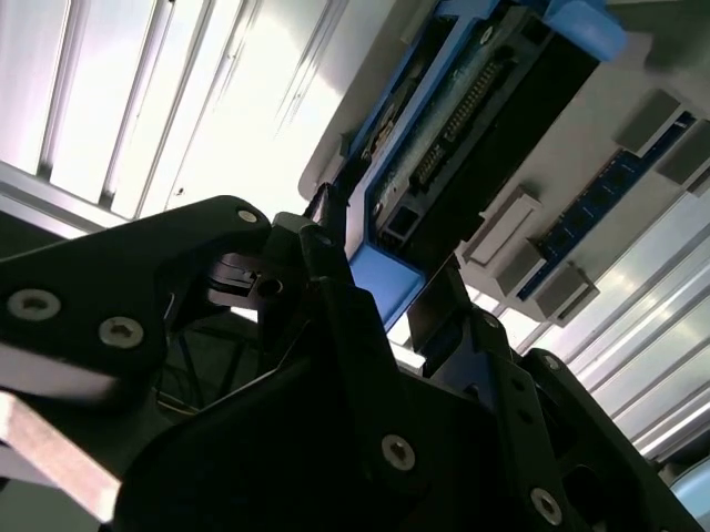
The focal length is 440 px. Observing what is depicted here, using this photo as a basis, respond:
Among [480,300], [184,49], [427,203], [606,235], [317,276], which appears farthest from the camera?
[480,300]

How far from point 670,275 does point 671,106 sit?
137mm

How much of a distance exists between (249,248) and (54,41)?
0.761ft

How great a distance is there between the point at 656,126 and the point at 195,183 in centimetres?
26.8

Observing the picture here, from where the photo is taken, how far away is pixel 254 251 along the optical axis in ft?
0.340

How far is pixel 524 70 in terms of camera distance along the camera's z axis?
0.102m

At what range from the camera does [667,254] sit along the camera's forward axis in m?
0.303

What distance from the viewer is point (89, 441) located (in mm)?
58

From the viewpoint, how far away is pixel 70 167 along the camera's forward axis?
278mm

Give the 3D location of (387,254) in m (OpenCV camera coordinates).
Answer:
(0.010, -0.003, 0.121)

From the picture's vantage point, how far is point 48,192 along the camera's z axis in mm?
284

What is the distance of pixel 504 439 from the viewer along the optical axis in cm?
7.7

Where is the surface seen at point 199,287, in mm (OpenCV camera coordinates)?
(-35, 5, 100)

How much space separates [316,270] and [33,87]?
25.8cm

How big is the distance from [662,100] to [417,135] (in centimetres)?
18.9

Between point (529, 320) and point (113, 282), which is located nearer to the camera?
point (113, 282)

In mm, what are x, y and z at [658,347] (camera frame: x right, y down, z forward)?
(242, 66, 344)

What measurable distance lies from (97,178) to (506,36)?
269 millimetres

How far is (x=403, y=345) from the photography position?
0.345 meters

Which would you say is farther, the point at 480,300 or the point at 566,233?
the point at 480,300

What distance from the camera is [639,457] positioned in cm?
9.4

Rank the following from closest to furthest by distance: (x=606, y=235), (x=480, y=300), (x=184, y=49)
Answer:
(x=184, y=49), (x=606, y=235), (x=480, y=300)
